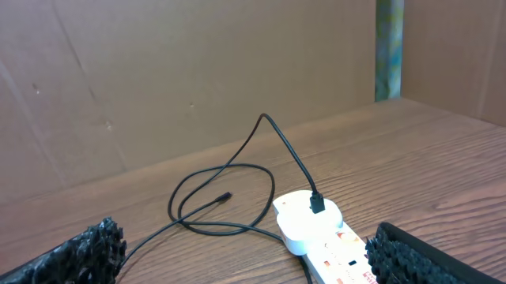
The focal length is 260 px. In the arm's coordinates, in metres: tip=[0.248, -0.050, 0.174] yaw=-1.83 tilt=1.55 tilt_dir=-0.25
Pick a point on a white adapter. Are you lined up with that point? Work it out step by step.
White adapter: at (304, 221)
Where the gripper would land, going straight down: below the picture
Gap right in the picture ≈ 0.030 m
Gap up in the picture ≈ 0.139 m
Picture right, in the arm's axes = (cos(yaw), sin(yaw)) = (cos(-1.83), sin(-1.83)) = (-0.256, -0.967)
Picture up, in the arm's axes = (-sin(yaw), cos(yaw)) = (0.967, -0.256)
Move = gap right × picture right + gap up × picture up = 0.030 × (-0.256, -0.967) + 0.139 × (0.967, -0.256) = (0.127, -0.065) m
Target = tip + move = (0.248, -0.050) + (0.127, -0.065) = (0.375, -0.115) m
Distance to move = √(0.127² + (-0.065)²) = 0.143 m
Lined up (within 0.02 m)? 0.143 ≥ 0.02, so no
